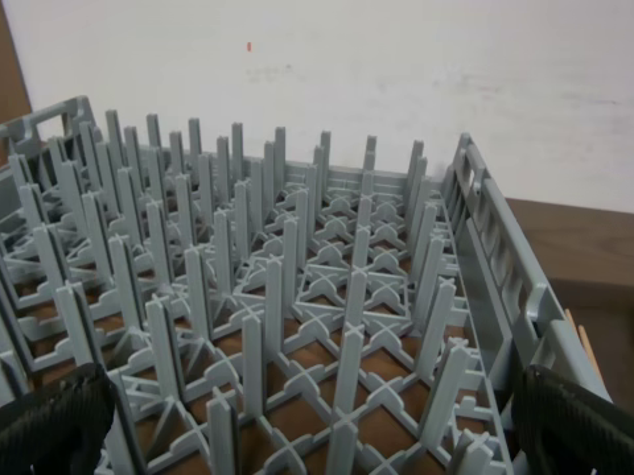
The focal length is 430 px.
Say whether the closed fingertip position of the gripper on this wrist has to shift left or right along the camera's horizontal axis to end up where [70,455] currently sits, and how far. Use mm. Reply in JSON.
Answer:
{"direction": "left", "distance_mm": 45}

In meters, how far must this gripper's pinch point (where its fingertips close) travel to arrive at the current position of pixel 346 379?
0.15

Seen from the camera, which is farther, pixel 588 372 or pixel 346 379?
pixel 346 379

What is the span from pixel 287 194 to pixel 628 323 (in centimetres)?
36.8

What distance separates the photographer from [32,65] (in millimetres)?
613

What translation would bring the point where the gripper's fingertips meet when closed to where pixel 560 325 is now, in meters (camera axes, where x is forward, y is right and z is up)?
(0.126, 0.128, -0.011)

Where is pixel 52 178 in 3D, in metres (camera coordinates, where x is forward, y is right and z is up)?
(0.496, -0.312, 0.069)

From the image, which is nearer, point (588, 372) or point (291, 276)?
point (588, 372)

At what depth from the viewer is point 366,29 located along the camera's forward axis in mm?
522

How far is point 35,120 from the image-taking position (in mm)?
463

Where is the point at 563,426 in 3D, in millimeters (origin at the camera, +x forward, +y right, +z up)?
(76, 44, -34)

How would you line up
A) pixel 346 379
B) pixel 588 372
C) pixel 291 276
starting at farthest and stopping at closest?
pixel 291 276 > pixel 346 379 > pixel 588 372

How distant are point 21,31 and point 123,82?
6.15 inches

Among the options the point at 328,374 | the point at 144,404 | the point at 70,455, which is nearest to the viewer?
the point at 70,455

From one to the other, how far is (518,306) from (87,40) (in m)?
0.63

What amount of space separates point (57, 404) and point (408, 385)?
0.827 feet

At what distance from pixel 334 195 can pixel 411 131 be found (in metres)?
0.14

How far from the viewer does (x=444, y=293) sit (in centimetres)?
26.0

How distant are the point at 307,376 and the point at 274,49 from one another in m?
0.43

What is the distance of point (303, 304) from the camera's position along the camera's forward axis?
13.82 inches

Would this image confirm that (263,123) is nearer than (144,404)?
No

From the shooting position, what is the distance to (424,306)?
1.109 feet

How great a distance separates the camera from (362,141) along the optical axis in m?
0.59

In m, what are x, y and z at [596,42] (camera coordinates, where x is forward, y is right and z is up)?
(0.492, 0.319, 0.223)

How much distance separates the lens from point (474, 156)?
441 millimetres

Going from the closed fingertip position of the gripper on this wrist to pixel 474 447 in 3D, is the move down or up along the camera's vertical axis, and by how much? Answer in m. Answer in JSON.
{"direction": "down", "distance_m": 0.069}

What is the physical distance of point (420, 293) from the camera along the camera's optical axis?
0.34 m
